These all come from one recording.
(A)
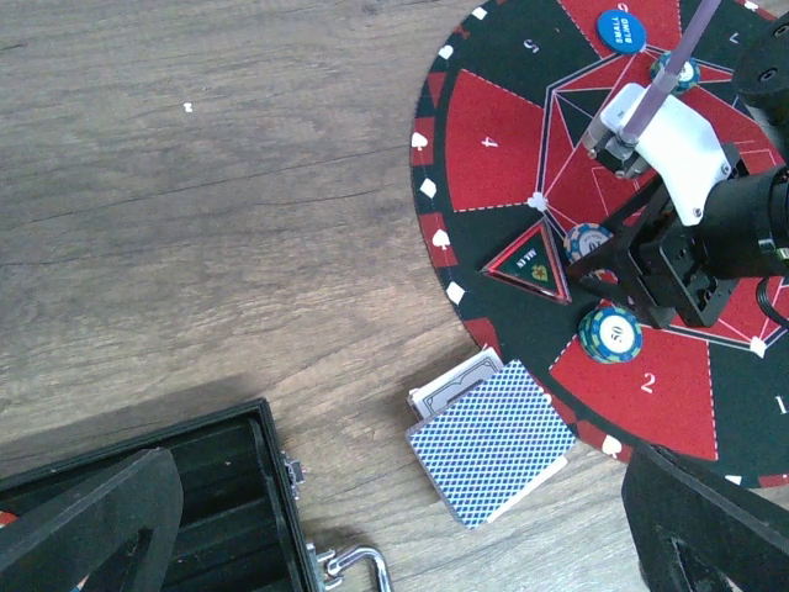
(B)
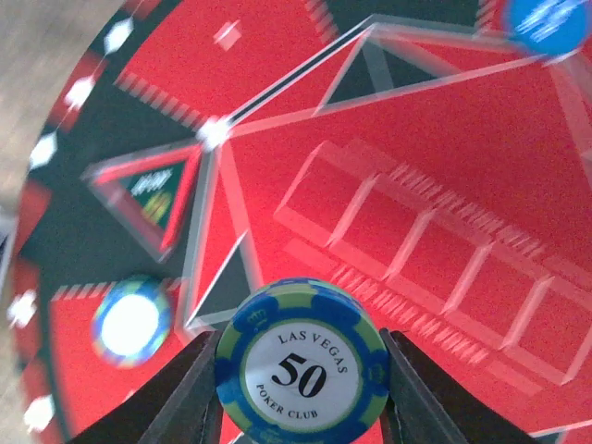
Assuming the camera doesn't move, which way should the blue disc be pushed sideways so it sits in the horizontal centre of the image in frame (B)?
right
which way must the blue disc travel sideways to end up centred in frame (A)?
left
